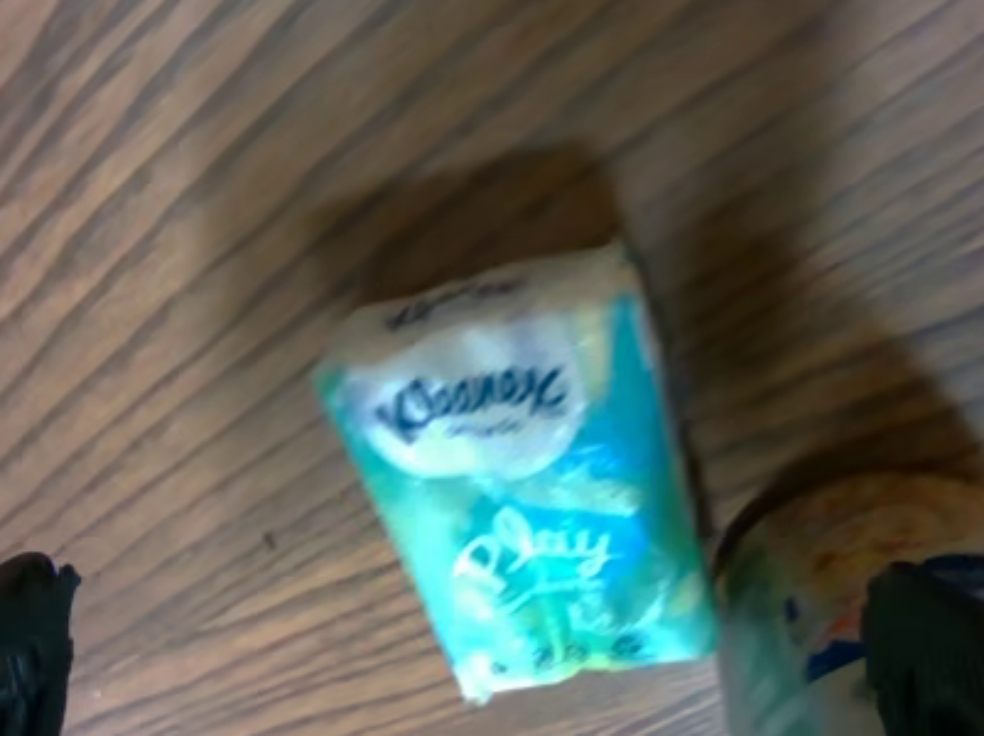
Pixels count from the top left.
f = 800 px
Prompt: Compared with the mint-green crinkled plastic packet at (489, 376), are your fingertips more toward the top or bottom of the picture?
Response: bottom

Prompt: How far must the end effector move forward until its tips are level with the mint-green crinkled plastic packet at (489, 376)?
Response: 1.3 in

